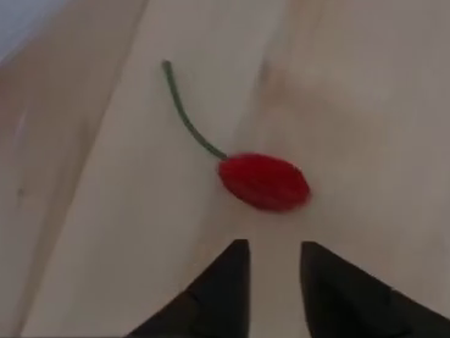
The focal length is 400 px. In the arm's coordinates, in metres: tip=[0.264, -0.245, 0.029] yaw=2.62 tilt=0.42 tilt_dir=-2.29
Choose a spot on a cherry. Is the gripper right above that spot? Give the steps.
Cherry: pixel (262, 181)
Spot straight below the gripper: (258, 251)
Offset right in the image ≈ 0.000 m
Offset up in the image ≈ 0.026 m
Image right, in the arm's axes = (cos(yaw), sin(yaw)) = (cos(2.62), sin(2.62)) = (-0.867, 0.498)
Image up, in the arm's axes = (-sin(yaw), cos(yaw)) = (-0.498, -0.867)
Move = offset right × image right + offset up × image up = 0.000 × (-0.867, 0.498) + 0.026 × (-0.498, -0.867) = (-0.013, -0.023) m
New position = tip + move = (0.264, -0.245) + (-0.013, -0.023) = (0.251, -0.268) m
Length of the move = √((-0.013)² + (-0.023)²) = 0.026 m
Lined up (within 0.02 m)? 0.026 ≥ 0.02, so no
